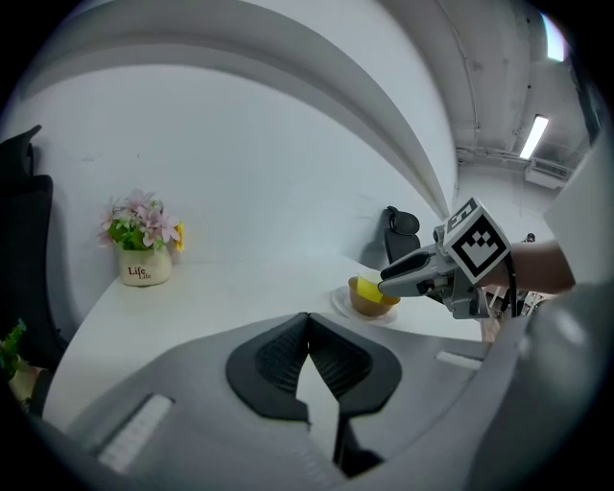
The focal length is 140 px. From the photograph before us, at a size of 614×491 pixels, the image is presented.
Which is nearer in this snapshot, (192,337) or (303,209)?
(192,337)

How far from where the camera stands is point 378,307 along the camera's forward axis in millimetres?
250

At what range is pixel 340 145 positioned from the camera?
52.2 cm

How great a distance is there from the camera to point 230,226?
39.8 centimetres

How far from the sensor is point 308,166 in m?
0.477

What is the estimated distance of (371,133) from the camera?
0.602m

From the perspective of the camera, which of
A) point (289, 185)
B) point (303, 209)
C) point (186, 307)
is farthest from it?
point (303, 209)

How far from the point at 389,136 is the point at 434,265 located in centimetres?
89.9

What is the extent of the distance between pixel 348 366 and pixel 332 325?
2.7 cm

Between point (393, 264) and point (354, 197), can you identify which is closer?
point (393, 264)

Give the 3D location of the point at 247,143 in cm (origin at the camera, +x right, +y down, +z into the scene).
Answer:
(-16.8, -28.8, 35.0)

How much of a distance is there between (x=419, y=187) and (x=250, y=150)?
1.506 m

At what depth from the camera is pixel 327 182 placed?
0.542m

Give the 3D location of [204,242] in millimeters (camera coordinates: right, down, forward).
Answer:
(-292, -4, 366)

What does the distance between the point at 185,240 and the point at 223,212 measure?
13.3cm

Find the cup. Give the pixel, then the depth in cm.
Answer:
(366, 293), 26.2 cm

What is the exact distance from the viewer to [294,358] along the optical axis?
8.3 cm

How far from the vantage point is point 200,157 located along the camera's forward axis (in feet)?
0.971
